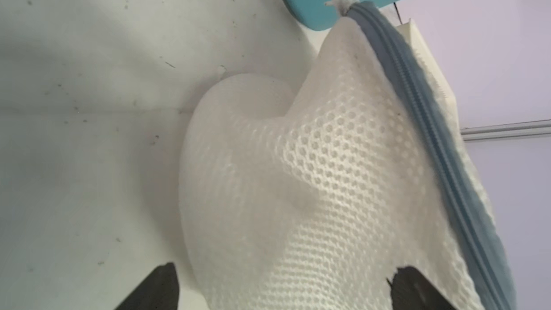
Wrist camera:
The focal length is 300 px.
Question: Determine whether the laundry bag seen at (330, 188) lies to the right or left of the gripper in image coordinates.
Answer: Right.

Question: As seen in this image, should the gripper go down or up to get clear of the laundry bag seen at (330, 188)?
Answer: Down.

